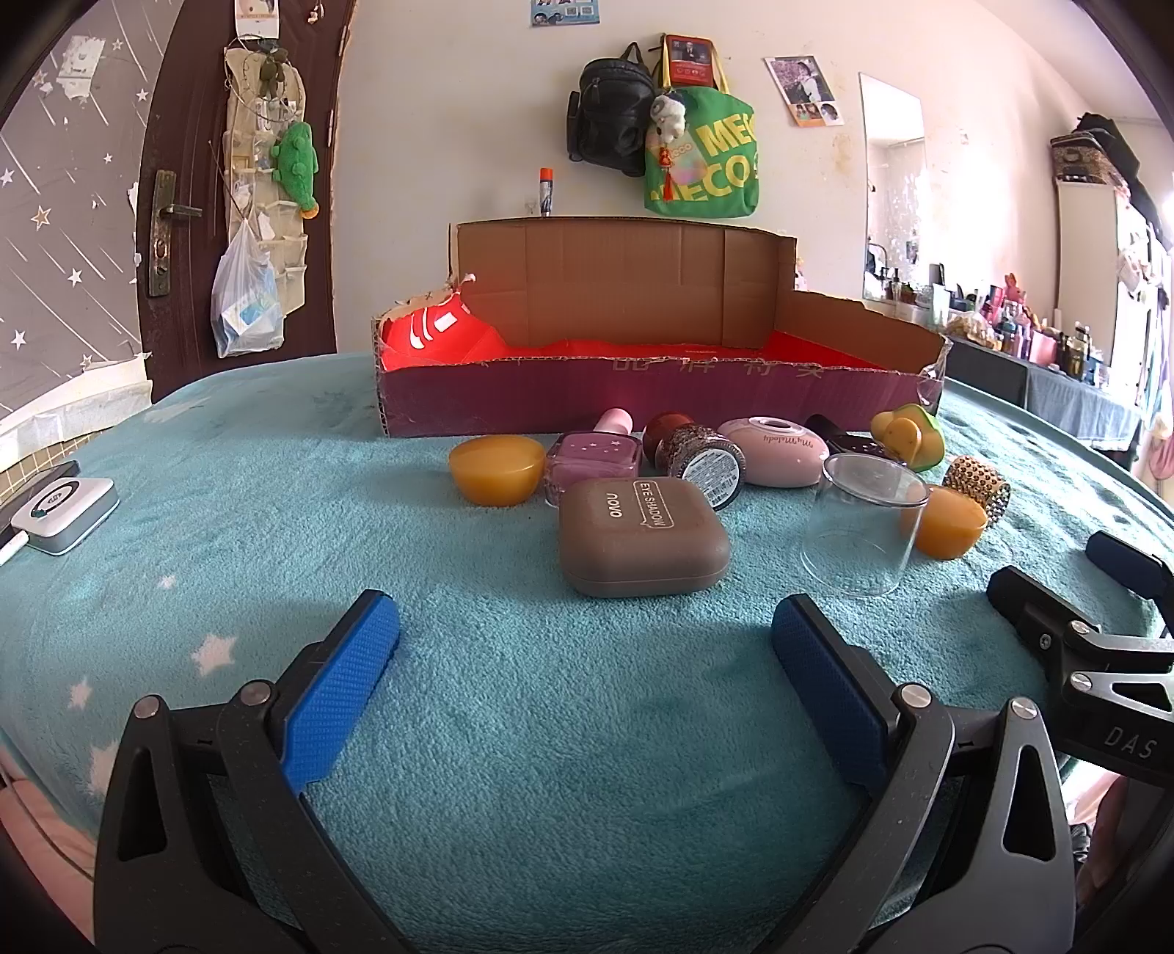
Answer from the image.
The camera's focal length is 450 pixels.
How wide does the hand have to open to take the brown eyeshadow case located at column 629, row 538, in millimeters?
Close to 46 mm.

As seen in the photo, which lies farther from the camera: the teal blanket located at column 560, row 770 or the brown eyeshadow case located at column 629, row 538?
The brown eyeshadow case is further.

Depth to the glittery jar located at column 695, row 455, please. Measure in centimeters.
It's 15.9 cm away.

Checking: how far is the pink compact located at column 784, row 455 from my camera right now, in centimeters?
Estimated at 17.0 cm.

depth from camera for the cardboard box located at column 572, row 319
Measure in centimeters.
I'd estimate 45.4 cm.

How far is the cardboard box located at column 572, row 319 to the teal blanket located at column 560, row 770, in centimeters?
Looks like 43.7 cm.

